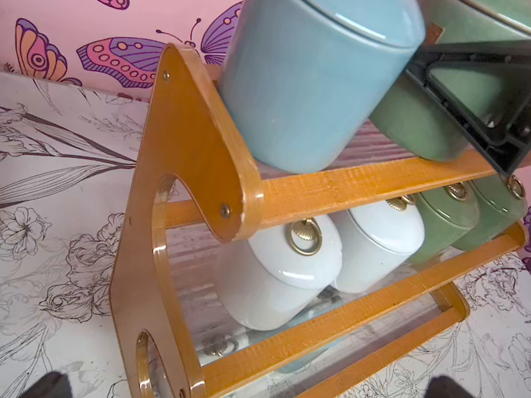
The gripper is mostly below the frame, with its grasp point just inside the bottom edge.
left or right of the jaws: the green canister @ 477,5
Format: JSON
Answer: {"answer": "right"}
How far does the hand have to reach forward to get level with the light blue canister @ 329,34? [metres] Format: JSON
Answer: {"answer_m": 0.079}
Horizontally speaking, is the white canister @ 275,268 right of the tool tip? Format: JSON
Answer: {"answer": true}
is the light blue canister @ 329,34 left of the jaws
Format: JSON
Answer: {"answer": false}
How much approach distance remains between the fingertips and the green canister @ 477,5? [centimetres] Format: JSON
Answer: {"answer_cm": 15.5}
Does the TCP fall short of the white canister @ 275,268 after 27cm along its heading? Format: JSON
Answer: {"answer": false}
